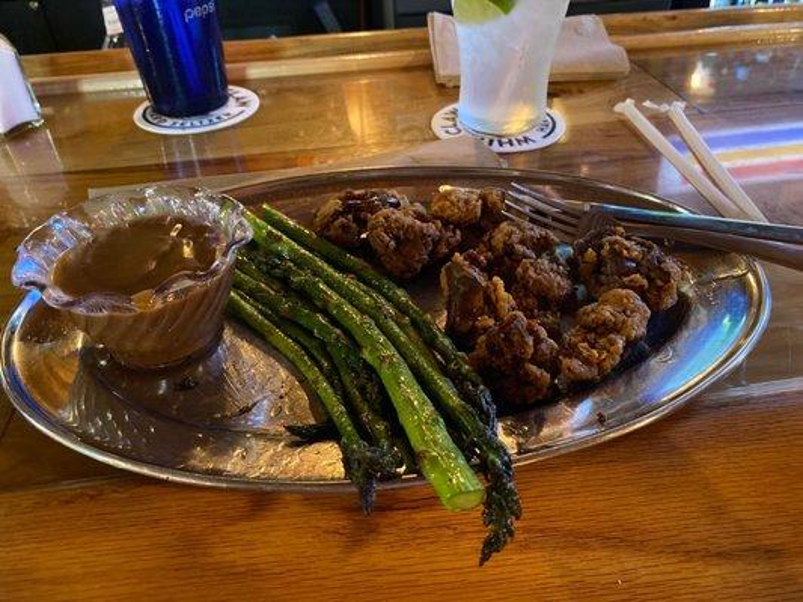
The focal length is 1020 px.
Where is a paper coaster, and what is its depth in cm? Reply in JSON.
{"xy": [502, 142], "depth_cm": 68.5}
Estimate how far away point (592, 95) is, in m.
0.76
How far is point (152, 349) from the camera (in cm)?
46.8
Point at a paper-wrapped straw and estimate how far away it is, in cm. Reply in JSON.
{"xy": [680, 161], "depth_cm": 63.1}
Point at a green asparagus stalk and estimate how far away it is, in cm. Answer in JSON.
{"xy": [430, 375], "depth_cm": 44.4}
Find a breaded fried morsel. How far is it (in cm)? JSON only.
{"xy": [627, 267], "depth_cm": 49.6}
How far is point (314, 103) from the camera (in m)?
0.76
